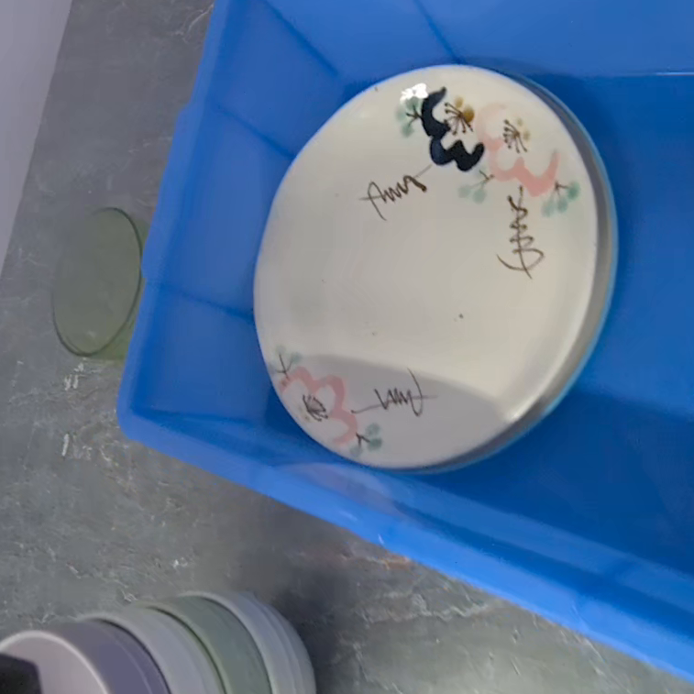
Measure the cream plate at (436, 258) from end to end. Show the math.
Actual size ≈ 19.8 cm
Opposite edges: (386, 468), (485, 69)
Size in pixels = √((485 − 386)² + (468 − 69)²) = 411 px
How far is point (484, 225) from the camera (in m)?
0.320
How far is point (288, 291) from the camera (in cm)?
36.0
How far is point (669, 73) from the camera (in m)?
0.300
